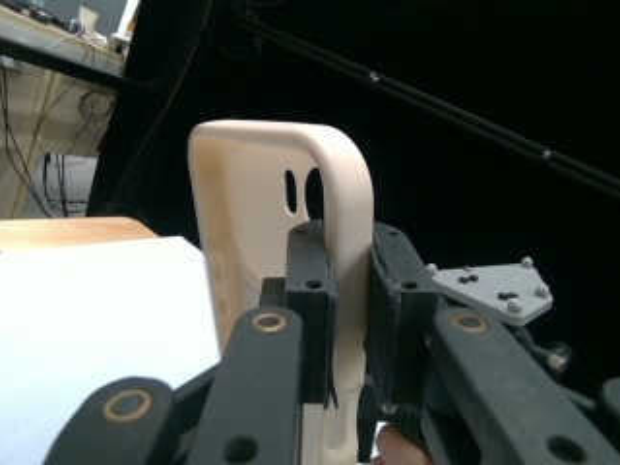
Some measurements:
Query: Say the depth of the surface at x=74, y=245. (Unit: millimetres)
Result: 480 millimetres
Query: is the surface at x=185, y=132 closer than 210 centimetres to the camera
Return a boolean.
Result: true
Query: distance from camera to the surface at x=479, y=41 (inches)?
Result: 41.5 inches
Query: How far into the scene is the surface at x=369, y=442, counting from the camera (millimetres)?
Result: 208 millimetres
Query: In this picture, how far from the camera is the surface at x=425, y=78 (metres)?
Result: 1.119 metres
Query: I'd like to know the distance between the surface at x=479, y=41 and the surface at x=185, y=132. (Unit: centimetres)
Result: 96.6 centimetres
